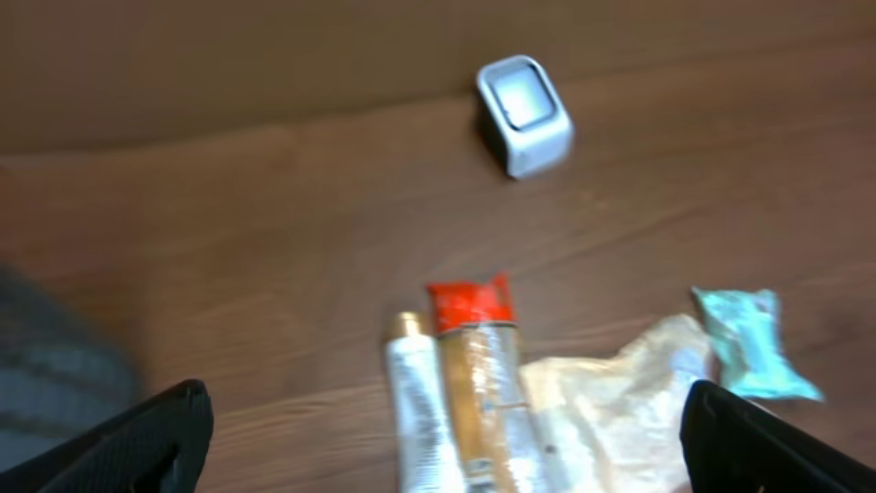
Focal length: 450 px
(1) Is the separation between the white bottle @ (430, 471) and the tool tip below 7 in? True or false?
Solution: false
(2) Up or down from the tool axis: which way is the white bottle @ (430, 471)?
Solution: down
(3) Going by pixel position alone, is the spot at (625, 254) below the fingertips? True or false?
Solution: false
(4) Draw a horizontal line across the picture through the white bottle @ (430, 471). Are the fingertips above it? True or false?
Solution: true
